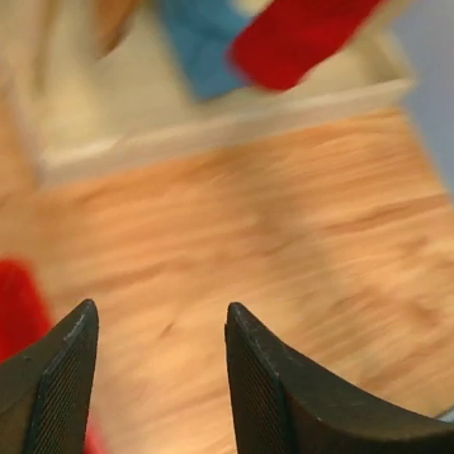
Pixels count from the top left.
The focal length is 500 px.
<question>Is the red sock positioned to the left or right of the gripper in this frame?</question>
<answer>Right.</answer>
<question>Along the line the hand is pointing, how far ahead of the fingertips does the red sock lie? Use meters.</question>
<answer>0.275 metres.</answer>
